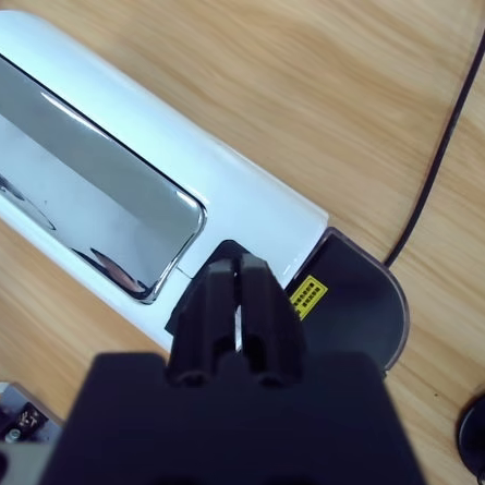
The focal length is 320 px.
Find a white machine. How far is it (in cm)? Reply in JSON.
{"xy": [118, 188], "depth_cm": 13.0}
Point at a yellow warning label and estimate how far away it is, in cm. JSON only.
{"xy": [308, 293], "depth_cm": 17.1}
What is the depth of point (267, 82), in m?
0.32
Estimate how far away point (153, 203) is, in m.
0.13
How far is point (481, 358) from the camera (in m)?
0.31
